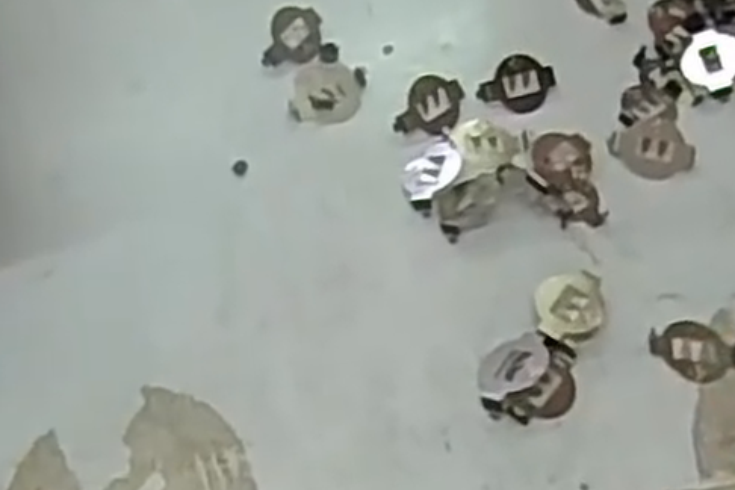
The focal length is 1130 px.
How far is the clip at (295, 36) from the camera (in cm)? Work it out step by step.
Edges: (262, 53), (338, 53)
True span ≈ 2.1 cm
Span in the image = 338 - 262 = 76 px
Distance = focal length * true span / span in the image = 1130 * 2.1 / 76 = 31.2 cm
